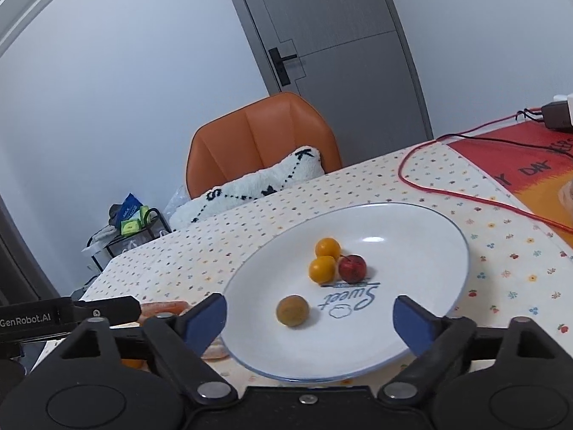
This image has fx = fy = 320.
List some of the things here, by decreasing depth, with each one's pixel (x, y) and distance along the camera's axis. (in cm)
- black metal rack: [158, 219]; 199.8 cm
- orange leather chair: [253, 138]; 98.9 cm
- white fluffy cushion: [303, 164]; 88.8 cm
- small orange fruit: [325, 246]; 29.5 cm
- small orange fruit: [321, 270]; 27.9 cm
- red round fruit: [352, 269]; 26.9 cm
- white plate: [415, 252]; 26.6 cm
- brown round fruit: [293, 310]; 24.3 cm

